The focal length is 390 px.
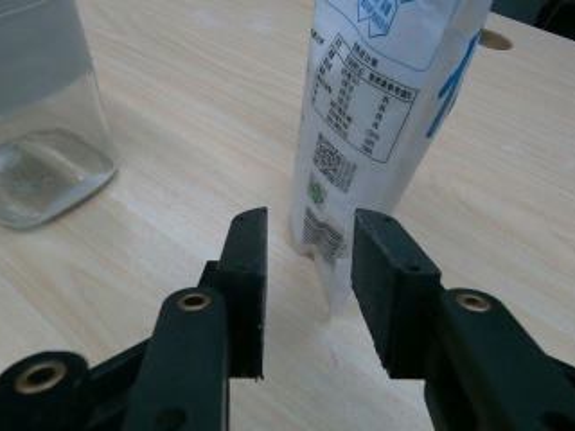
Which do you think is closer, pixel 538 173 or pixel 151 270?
pixel 151 270

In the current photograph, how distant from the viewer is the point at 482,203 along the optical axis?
0.820 feet

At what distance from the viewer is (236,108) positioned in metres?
0.280

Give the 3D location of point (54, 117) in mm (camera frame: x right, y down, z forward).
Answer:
(-115, -48, 189)

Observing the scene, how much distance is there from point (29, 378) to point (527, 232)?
0.258 m

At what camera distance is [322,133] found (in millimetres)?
141

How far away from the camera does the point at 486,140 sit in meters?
0.296

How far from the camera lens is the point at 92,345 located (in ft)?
0.531

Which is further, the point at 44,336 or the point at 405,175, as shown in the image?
the point at 44,336

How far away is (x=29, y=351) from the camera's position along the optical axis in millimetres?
157

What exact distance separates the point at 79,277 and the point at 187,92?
0.161 meters

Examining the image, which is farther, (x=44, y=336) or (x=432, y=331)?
(x=44, y=336)

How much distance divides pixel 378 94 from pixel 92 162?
16.8 cm

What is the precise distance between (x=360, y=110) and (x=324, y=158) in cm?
2.8

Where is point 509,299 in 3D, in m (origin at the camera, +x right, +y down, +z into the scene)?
(0.115, 0.044, 0.205)

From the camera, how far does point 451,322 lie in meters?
0.066

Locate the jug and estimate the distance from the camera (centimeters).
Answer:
(4, 88), 14.3 centimeters

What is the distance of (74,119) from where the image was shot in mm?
194
